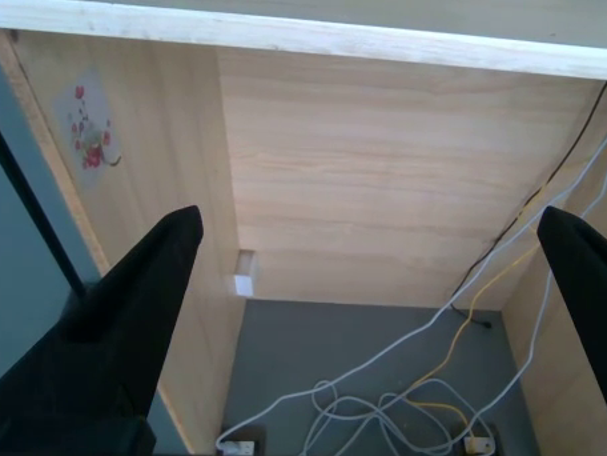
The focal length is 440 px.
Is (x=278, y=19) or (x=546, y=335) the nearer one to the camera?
(x=278, y=19)

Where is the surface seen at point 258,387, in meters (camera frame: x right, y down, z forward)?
(-0.106, 0.393, 1.111)

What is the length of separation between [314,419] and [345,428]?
0.248 feet

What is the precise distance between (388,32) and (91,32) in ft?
0.524

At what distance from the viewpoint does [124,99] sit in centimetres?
44.7

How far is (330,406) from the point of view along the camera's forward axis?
1.080 meters

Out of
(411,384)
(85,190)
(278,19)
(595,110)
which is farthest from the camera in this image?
(411,384)

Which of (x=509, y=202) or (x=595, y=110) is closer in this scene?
(x=595, y=110)

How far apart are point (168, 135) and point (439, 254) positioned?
75.3 centimetres

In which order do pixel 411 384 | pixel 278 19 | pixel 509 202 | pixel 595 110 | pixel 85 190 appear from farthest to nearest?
pixel 411 384 > pixel 509 202 > pixel 595 110 > pixel 85 190 > pixel 278 19

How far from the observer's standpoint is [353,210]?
1.005 m

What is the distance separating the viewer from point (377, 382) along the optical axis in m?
1.116

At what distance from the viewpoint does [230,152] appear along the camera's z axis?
0.911 m

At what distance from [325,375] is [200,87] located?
0.757 metres

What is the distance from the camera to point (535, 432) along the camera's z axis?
104.0cm

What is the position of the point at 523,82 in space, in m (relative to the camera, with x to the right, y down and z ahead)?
(0.393, -0.259, 0.777)

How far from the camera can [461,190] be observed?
37.37 inches

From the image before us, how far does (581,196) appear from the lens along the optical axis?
2.951ft

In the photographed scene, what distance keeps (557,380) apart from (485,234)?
1.195ft

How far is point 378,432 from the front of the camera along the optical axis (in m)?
1.041

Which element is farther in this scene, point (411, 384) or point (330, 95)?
point (411, 384)

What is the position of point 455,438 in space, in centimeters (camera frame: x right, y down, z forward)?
(36.4, 49.9, 103.1)

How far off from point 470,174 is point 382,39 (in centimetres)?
74.5
